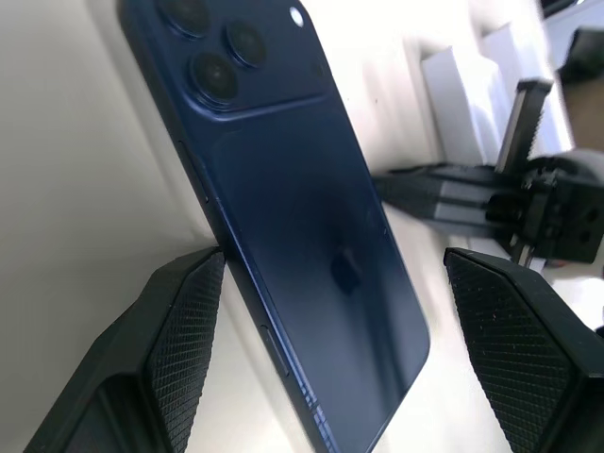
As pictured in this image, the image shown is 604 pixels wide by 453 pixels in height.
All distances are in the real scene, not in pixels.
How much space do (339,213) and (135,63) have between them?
2.85 inches

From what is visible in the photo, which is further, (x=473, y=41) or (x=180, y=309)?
(x=473, y=41)

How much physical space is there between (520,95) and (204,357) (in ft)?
0.584

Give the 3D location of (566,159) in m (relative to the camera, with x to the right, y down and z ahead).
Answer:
(0.130, -0.033, 0.180)

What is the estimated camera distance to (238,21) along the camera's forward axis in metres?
0.104

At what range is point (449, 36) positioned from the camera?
269 millimetres

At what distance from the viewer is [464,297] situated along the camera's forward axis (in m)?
0.093

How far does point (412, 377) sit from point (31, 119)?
14.0cm

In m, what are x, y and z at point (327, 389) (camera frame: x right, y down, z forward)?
(0.007, 0.046, 0.106)

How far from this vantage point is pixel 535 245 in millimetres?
172

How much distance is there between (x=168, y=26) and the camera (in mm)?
89

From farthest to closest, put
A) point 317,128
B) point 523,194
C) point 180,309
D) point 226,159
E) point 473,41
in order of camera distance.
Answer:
point 473,41, point 523,194, point 317,128, point 226,159, point 180,309

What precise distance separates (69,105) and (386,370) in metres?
0.120

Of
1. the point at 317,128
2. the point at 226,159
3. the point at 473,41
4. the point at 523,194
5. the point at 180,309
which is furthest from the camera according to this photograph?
the point at 473,41

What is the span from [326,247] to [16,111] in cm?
8.3

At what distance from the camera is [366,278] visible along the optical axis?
12.8 centimetres

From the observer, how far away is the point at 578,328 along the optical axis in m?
0.062

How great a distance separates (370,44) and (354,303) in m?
0.133

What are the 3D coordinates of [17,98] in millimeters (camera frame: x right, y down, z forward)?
(-58, -26, 74)

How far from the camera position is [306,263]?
0.355 ft

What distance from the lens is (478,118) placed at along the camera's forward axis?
228mm

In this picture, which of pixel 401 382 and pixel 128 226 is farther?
pixel 401 382
